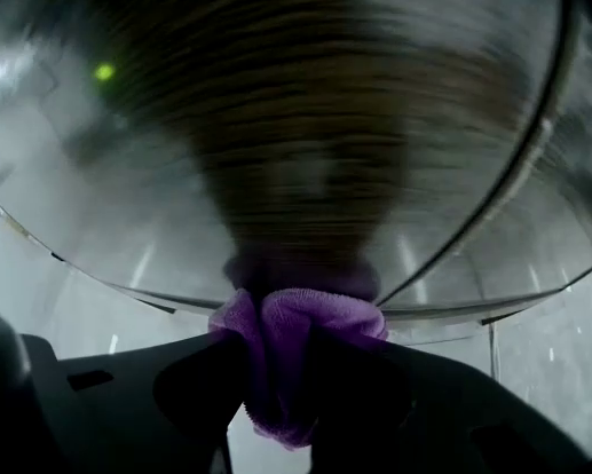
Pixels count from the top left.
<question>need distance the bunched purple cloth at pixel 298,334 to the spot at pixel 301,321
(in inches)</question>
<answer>Roughly 0.3 inches</answer>
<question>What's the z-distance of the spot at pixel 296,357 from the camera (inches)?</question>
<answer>Roughly 3.4 inches</answer>
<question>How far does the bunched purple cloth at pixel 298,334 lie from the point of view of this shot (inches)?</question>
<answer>Roughly 3.5 inches</answer>
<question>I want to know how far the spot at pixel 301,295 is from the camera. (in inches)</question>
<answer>Roughly 3.8 inches</answer>
